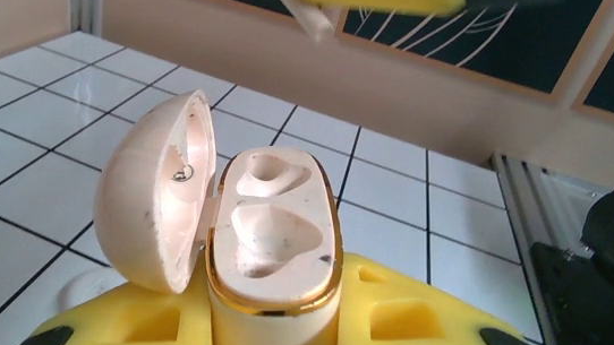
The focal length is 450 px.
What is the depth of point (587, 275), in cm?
38.5
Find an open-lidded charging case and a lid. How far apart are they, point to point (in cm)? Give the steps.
Open-lidded charging case: at (267, 232), depth ≈ 8.0 cm
Lid: at (156, 179), depth ≈ 6.6 cm
Difference across the image ≈ 2.0 cm
Depth difference = 8.0 - 6.6 = 1.4 cm
Distance = √(difference across the image² + depth difference²) = √(2.0² + 1.4²) = 2.4 cm
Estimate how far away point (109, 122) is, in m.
0.539
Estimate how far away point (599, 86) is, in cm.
60.4
